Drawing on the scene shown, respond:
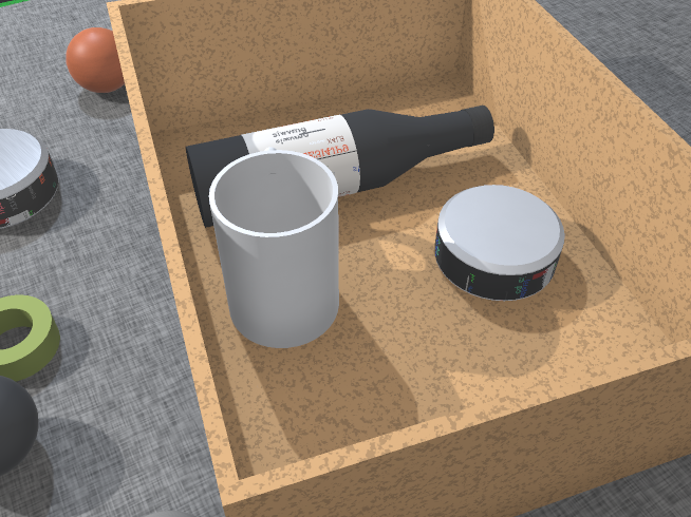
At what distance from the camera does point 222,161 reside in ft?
1.632

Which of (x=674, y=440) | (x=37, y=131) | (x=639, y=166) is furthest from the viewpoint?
(x=37, y=131)

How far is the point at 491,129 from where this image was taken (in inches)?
21.97

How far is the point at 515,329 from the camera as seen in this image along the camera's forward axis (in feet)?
1.553

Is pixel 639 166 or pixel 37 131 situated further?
pixel 37 131

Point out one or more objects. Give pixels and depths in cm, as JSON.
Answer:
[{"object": "mug", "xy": [281, 266], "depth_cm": 40.6}, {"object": "can", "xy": [498, 242], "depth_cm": 47.8}]

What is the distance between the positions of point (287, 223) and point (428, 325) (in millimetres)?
114

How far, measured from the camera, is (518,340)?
1.534 feet

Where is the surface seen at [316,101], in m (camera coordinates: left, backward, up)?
(0.026, -0.641, 0.140)

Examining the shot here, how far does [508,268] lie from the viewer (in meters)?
0.464

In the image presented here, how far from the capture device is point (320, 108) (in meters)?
0.635

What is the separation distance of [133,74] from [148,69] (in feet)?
0.358

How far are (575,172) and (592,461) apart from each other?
22.7 centimetres

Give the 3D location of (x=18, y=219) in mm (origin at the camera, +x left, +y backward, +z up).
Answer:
(241, -535, 29)

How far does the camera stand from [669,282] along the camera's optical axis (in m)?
0.453

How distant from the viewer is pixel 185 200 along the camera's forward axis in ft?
1.820

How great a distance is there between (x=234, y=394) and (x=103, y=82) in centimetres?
33.2
